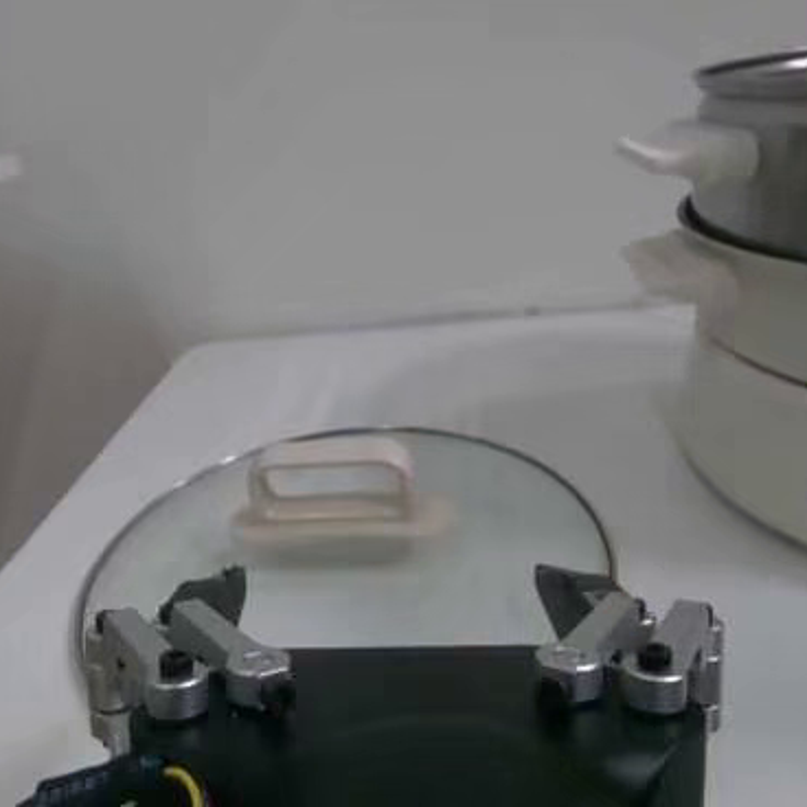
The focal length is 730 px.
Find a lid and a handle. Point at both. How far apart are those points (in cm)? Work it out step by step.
Lid: at (408, 575), depth ≈ 38.2 cm
Handle: at (707, 152), depth ≈ 32.2 cm
Gap across the image ≈ 23.9 cm
Depth gap = 38.2 - 32.2 = 6.0 cm
Total distance = √(gap across the image² + depth gap²) = √(23.9² + 6.0²) = 24.6 cm
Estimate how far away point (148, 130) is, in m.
0.69
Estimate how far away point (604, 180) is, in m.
0.66
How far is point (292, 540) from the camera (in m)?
0.42
